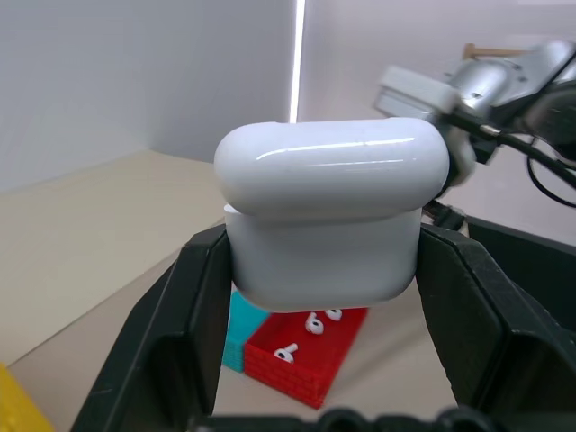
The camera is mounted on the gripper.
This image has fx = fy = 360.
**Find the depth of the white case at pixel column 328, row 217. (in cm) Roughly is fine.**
~8 cm.

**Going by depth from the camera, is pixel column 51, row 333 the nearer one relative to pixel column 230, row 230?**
No.

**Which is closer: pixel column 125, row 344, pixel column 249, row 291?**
Pixel column 125, row 344.

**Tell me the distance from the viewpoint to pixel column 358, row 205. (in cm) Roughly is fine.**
~8 cm.

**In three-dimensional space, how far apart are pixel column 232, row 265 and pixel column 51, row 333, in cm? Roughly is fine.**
~32 cm.

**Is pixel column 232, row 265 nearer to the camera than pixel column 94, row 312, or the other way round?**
Pixel column 232, row 265.

